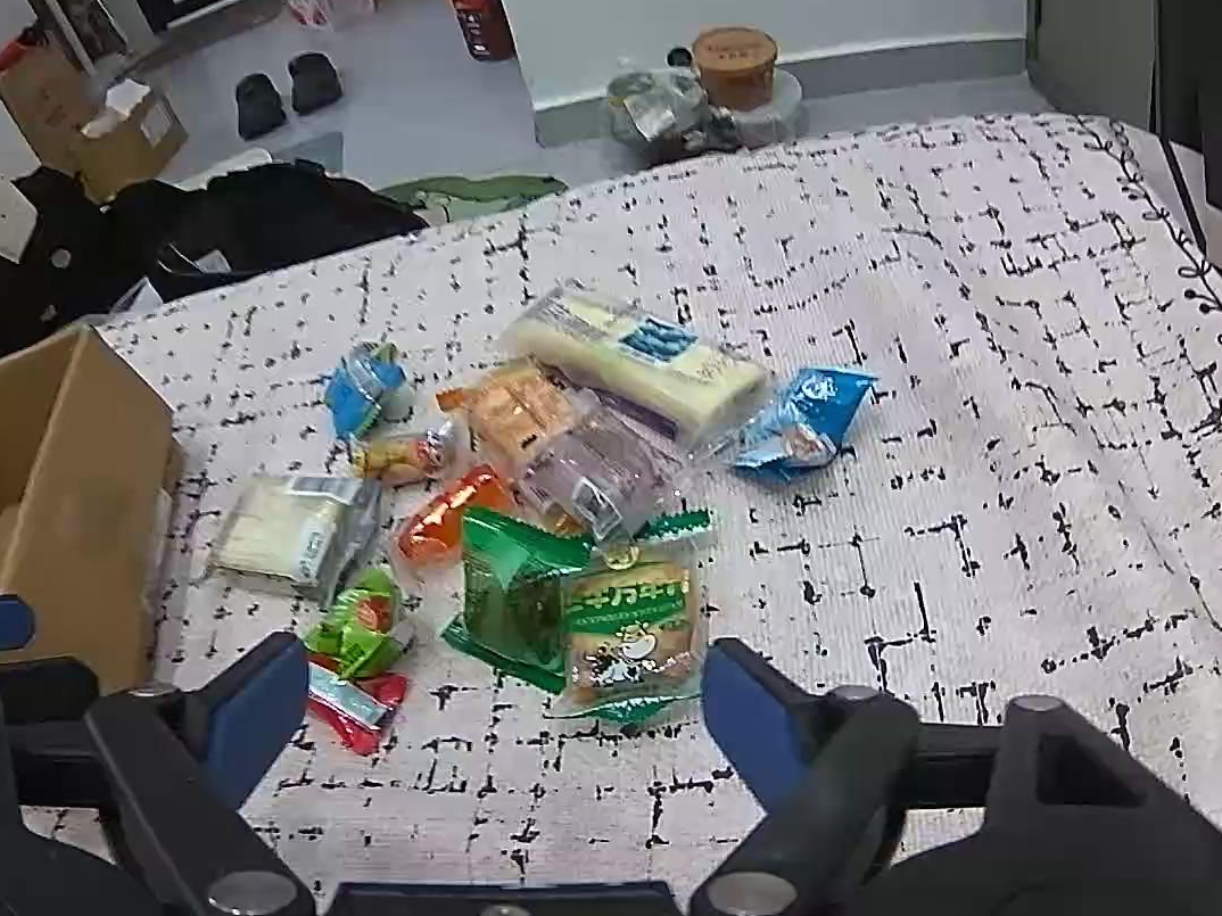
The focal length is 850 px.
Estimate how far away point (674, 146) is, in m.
1.245
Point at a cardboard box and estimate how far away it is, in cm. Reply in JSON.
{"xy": [48, 468], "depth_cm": 33.8}
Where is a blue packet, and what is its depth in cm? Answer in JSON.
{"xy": [794, 437], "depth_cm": 31.1}
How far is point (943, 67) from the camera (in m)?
1.255
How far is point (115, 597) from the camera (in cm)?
35.5
